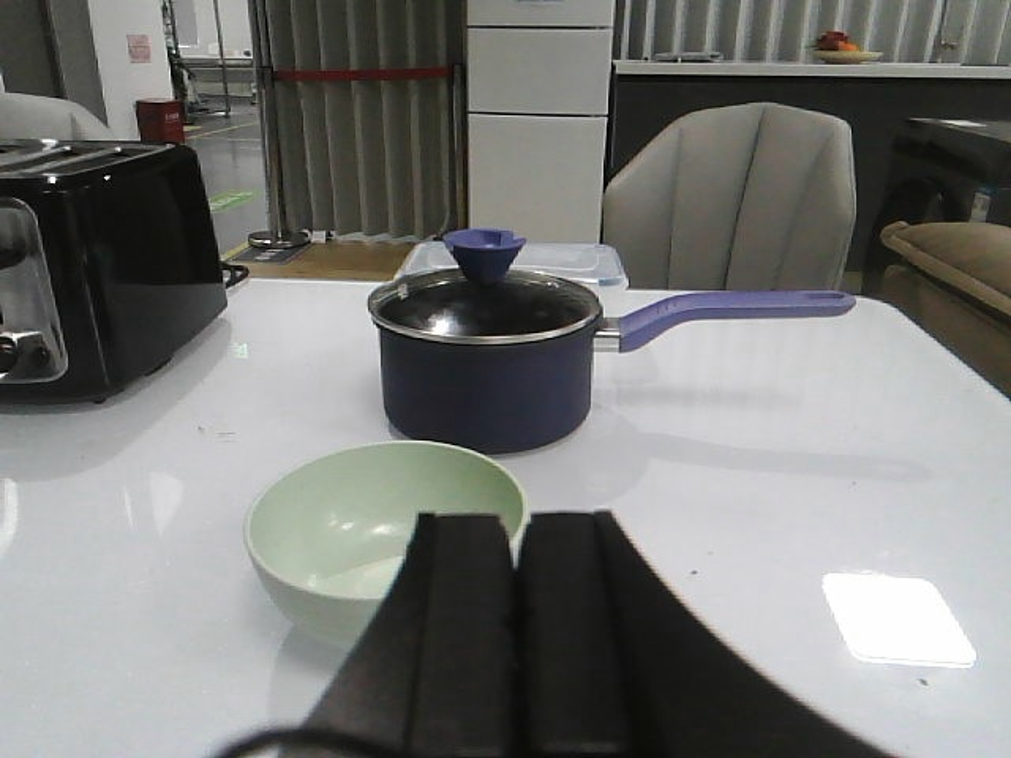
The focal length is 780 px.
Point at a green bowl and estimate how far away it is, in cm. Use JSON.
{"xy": [327, 532], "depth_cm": 44.4}
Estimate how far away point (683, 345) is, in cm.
74.9
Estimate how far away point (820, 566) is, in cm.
43.5
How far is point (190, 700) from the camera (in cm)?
34.4
